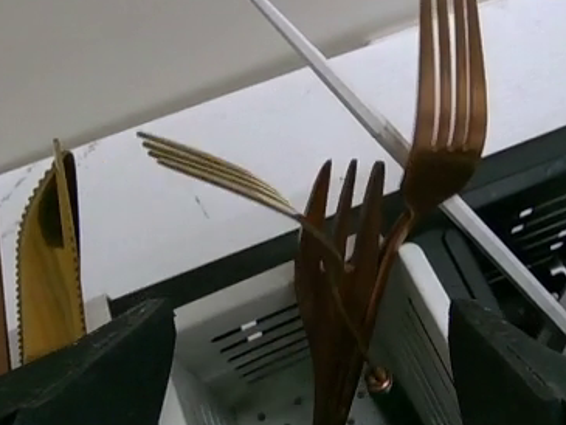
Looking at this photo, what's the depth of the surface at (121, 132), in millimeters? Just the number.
369
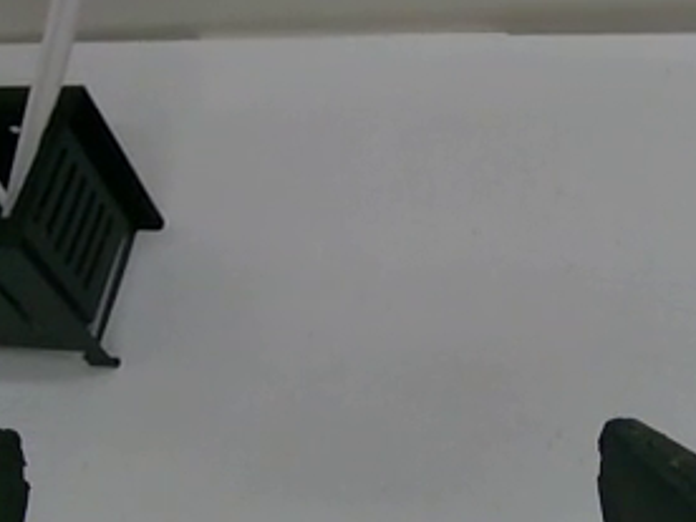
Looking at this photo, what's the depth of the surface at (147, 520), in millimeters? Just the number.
533
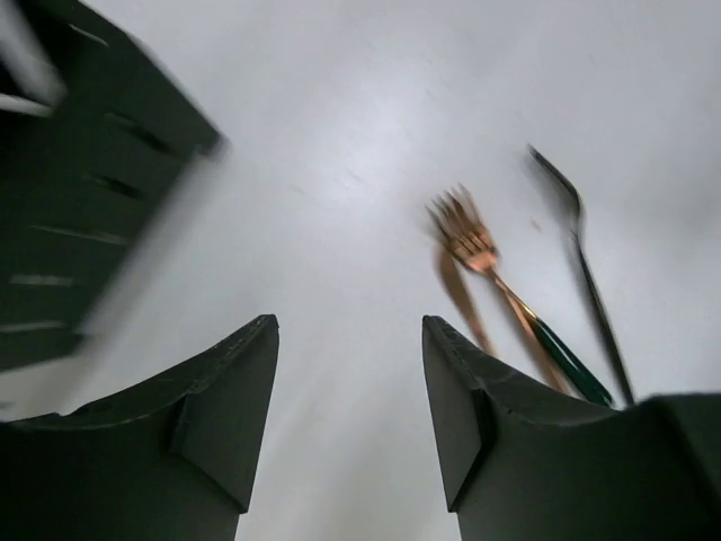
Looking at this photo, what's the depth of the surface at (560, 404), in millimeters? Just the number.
73
